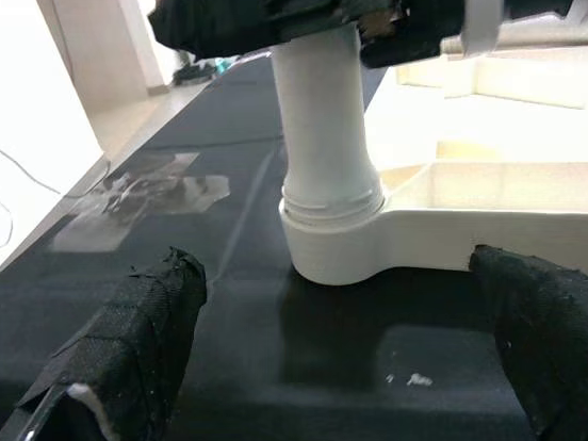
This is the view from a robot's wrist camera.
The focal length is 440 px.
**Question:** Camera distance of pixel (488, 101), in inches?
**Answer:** 15.8

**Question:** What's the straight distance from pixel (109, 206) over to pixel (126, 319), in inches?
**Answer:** 13.0

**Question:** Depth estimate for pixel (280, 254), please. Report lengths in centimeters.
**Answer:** 27.9

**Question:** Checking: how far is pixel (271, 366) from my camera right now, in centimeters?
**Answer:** 20.5

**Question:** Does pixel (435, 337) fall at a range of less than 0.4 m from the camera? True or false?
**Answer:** True.

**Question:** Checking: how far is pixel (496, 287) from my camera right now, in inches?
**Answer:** 3.6

